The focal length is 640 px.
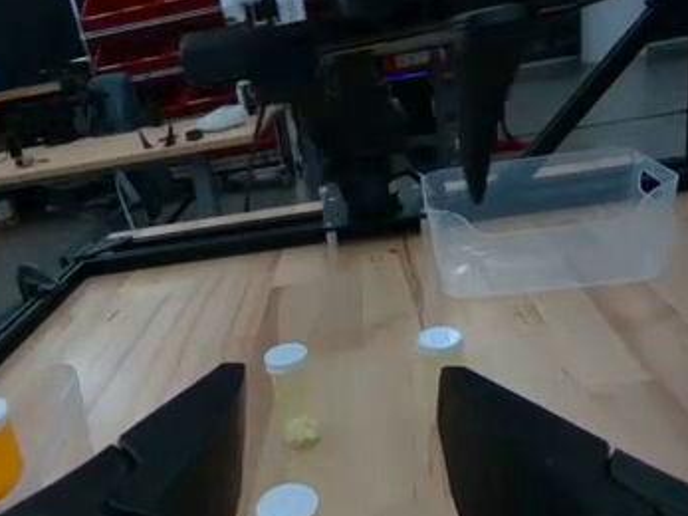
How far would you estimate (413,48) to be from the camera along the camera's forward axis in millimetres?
293

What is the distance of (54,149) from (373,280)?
251.8 cm

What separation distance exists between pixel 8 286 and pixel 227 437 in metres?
3.485

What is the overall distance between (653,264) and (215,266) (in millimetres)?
446

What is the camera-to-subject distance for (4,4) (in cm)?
432.8

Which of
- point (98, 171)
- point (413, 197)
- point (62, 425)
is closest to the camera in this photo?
point (62, 425)

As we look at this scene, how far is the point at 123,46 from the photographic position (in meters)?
3.719

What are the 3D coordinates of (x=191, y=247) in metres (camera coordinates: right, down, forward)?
(-0.186, -0.013, 0.771)

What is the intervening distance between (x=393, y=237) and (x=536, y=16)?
1.550 feet

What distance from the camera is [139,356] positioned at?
550mm

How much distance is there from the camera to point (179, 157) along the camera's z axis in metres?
2.192

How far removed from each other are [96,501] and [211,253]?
72.3 centimetres

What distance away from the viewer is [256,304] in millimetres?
617

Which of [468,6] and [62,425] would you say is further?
[62,425]

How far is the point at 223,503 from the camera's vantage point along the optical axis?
0.085 metres

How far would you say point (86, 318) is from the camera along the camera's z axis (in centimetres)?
64.9

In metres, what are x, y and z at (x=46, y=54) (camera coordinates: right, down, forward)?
(-2.097, -1.432, 4.429)

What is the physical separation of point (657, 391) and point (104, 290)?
568 millimetres

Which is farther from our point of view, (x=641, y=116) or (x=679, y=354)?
(x=641, y=116)

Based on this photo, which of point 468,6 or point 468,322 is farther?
point 468,322

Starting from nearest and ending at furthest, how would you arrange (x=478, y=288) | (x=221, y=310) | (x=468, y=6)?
(x=468, y=6) → (x=478, y=288) → (x=221, y=310)

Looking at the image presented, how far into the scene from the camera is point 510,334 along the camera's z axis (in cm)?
49.4

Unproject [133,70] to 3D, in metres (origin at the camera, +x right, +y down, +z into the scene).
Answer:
(-1.186, -1.053, 3.578)
